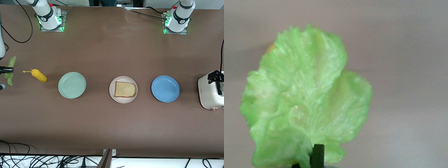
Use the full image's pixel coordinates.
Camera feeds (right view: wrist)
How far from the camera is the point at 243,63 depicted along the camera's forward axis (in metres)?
0.403

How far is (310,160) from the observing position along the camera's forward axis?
0.450ft

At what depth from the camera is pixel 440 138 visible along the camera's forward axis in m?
0.594

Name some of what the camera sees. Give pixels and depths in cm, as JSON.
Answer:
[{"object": "ruffled green lettuce leaf", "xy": [305, 105], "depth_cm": 14.2}]

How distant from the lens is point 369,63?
17.27 inches

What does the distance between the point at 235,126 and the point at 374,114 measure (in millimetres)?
313

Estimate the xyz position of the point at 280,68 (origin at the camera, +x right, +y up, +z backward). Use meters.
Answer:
(-0.035, 0.009, -0.138)

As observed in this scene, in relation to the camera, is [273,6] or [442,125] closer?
[273,6]

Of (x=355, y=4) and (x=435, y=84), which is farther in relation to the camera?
(x=435, y=84)

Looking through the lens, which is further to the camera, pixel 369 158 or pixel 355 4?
pixel 369 158

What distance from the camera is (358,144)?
0.563 metres

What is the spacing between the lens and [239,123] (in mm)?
477

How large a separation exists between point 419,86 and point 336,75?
385mm

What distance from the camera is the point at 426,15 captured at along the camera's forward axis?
15.86 inches

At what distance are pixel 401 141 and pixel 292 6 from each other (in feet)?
1.398

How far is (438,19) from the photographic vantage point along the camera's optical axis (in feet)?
1.344

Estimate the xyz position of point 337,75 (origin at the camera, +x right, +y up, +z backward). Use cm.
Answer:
(0.1, 0.6, -14.6)

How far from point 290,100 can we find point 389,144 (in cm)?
49.2
